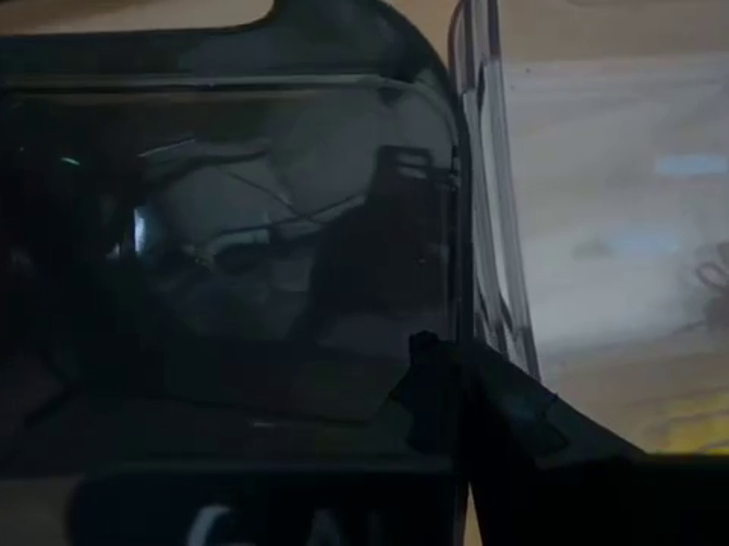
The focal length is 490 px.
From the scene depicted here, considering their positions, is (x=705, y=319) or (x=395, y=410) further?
(x=705, y=319)

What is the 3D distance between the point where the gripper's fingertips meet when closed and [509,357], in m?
0.17

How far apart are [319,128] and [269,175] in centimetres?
4.0

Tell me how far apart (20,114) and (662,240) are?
36.6cm

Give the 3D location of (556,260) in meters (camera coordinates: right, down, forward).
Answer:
(0.106, -0.007, 0.262)

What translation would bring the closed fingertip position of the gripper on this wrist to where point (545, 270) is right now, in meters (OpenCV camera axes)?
(0.078, -0.021, 0.154)

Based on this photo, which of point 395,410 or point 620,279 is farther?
point 620,279

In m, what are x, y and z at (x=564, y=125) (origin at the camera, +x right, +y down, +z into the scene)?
(0.109, -0.081, 0.259)

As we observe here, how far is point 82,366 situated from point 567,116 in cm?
30.8

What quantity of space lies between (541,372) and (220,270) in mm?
193

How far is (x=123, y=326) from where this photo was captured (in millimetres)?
300

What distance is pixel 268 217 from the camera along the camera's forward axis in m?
0.29

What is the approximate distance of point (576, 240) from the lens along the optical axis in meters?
0.26

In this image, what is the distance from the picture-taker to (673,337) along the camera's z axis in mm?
267

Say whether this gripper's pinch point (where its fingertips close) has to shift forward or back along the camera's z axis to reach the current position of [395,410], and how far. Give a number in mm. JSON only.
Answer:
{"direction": "back", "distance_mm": 38}

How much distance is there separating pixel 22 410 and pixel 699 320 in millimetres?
391

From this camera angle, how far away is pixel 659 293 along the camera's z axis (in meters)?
0.27

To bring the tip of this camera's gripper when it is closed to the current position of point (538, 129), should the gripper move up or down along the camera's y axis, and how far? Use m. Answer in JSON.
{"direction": "up", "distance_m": 0.098}

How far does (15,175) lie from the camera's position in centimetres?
29.2

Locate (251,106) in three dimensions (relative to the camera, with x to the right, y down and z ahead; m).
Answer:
(-0.064, -0.095, 0.289)

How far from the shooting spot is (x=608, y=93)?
0.26 metres

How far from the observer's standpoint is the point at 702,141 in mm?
265

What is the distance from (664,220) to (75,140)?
33.6 cm

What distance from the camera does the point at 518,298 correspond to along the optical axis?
0.26m
